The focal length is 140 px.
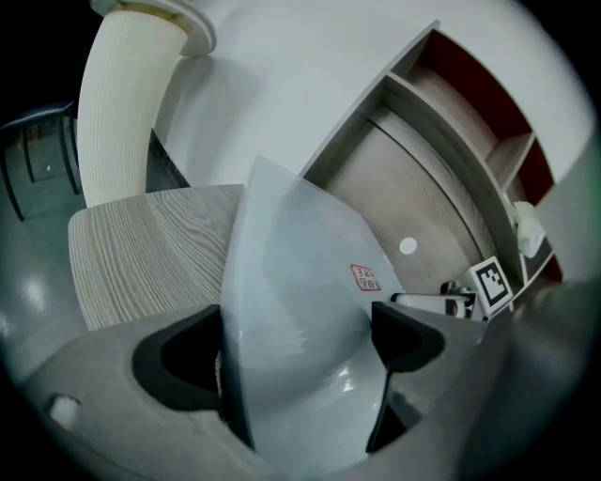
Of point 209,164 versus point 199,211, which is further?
point 209,164

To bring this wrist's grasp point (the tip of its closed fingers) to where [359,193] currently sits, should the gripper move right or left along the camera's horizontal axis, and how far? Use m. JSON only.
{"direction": "right", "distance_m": 0.149}

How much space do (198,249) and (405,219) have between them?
436 millimetres

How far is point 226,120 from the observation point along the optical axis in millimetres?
419

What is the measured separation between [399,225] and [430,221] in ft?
0.29

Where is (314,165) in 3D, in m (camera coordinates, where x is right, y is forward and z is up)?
(0.027, 0.271, 0.152)

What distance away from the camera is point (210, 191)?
0.19 m

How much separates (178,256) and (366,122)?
0.45 metres

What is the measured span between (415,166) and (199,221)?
45.3cm

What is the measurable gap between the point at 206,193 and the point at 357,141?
0.36 meters

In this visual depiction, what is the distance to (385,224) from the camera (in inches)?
13.93

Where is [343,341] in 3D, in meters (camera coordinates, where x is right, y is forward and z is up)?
(0.029, 0.082, -0.069)

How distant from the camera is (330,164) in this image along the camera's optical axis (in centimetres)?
34.5

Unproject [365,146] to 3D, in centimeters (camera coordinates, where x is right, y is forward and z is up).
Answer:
(16.5, 30.5, 23.9)

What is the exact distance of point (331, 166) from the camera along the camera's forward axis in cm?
35.1

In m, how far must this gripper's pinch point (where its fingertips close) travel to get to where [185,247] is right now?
0.13

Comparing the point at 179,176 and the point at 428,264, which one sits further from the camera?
the point at 179,176

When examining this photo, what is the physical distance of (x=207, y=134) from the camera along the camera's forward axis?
1.557ft

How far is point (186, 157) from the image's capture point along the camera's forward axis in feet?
1.88

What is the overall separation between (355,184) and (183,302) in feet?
1.33

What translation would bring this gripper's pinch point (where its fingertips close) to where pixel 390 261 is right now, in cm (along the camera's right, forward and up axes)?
(25.6, 26.7, -1.2)

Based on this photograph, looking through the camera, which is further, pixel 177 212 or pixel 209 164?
pixel 209 164

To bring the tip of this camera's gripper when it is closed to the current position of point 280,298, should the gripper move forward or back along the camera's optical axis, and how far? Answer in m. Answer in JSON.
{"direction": "back", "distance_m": 0.032}

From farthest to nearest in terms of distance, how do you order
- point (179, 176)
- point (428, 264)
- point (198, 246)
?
point (179, 176) > point (428, 264) > point (198, 246)

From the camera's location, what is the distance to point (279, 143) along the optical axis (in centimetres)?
38.3

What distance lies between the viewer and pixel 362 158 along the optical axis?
32.0 cm

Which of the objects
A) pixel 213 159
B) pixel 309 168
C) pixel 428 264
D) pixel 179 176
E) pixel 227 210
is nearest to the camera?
pixel 227 210
